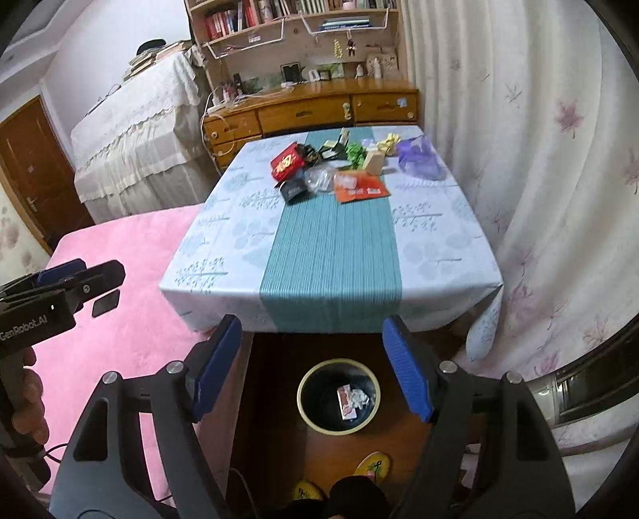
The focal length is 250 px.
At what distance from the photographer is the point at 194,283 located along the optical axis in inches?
17.49

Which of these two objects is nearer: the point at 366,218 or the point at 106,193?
the point at 366,218

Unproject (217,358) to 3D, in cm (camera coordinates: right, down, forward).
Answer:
(-4.0, 4.4, 8.9)

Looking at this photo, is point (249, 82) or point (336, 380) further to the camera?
point (249, 82)

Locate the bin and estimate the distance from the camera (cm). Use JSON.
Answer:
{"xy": [338, 394], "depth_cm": 81.2}

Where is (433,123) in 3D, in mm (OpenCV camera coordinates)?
(561, -593, 930)

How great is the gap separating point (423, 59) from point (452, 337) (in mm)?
1262

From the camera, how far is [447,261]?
0.374 meters

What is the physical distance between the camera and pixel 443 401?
2.42 inches

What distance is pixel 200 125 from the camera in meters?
1.310

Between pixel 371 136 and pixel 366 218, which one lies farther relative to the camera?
pixel 371 136

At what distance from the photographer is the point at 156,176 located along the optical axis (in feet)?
4.586

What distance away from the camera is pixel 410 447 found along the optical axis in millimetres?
616

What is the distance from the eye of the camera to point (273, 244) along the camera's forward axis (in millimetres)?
477

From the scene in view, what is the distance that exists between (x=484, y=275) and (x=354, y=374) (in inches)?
23.10

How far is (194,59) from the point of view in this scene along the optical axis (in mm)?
1046

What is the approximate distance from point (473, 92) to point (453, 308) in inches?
25.24

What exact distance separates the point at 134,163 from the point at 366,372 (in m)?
1.854
